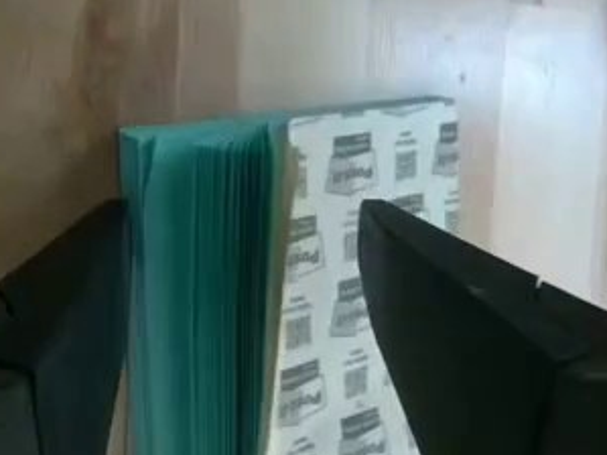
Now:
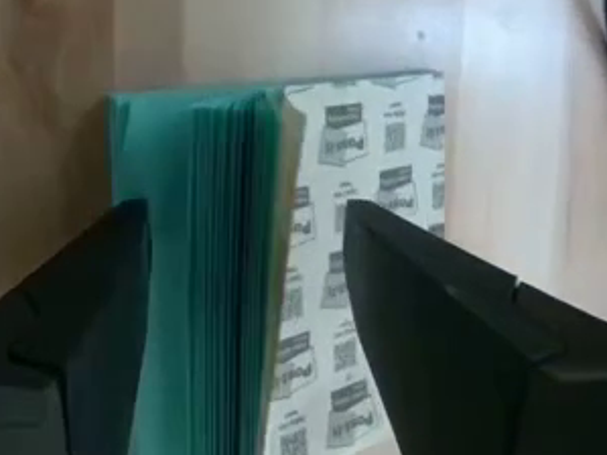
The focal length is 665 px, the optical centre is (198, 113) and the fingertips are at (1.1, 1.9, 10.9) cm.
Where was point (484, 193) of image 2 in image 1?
[517, 228]
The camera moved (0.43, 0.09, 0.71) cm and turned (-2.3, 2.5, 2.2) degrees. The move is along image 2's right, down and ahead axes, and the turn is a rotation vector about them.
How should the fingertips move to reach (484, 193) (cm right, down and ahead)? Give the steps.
Same point in image 1: (517, 228)
Lens distortion: small
Corrected for the turn = (517, 228) rotated by (2.3, -2.5, -2.2) degrees = (484, 187)
Disparity in y = 187 - 193 = -6 px, too small to triangulate
Depth ≈ 16.4 cm
Right of the camera = (x - centre x) * depth / focal length = (484 - 198) * 16.4 / 665 = 7.1 cm
Down from the camera = (y - centre y) * depth / focal length = (193 - 113) * 16.4 / 665 = 2.0 cm
Offset = (right, down, depth) - fingertips = (7.1, 2.0, 16.4) - (1.1, 1.9, 10.9) = (6.0, 0.1, 5.5) cm
Between the fingers? no
